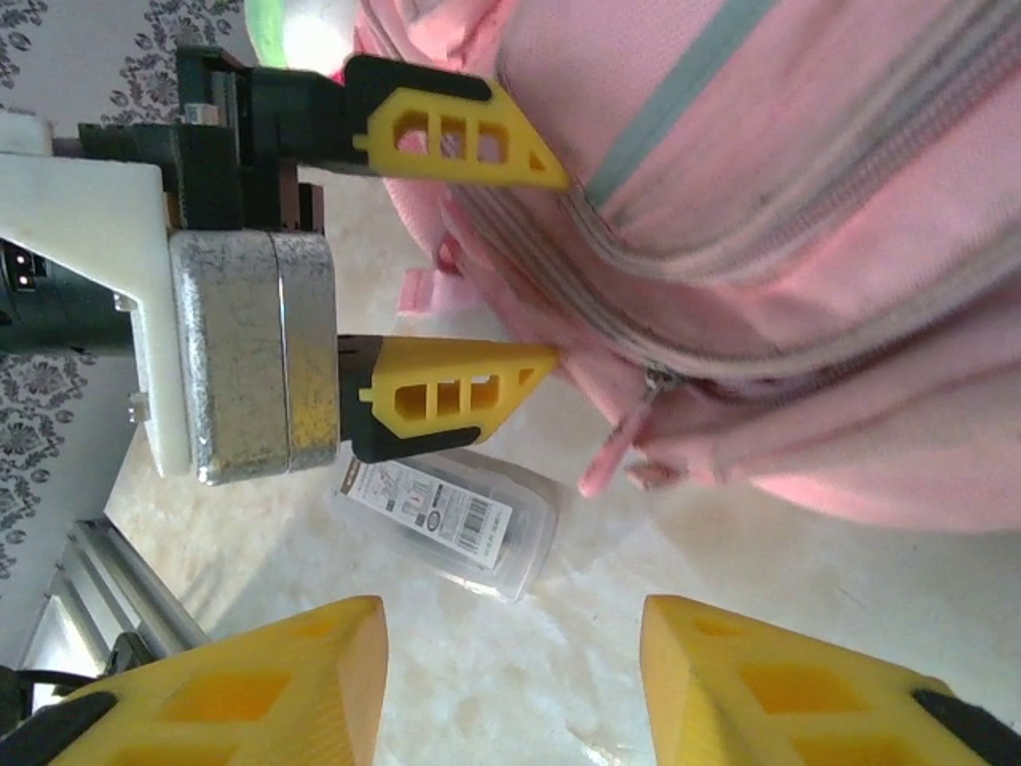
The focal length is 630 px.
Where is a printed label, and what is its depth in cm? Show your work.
Location: (455, 517)
Edges: (415, 528), (439, 480)
Apparent size = √((439 - 415)² + (528 - 480)²) = 54 px
Physical size ≈ 2.3 cm
Distance = focal length × physical size / apparent size = 630 × 2.3 / 54 = 26.8 cm
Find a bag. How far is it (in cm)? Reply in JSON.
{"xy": [771, 275], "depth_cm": 15.3}
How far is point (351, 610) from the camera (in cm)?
8.3
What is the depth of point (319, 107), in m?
0.147
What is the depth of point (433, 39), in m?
0.228
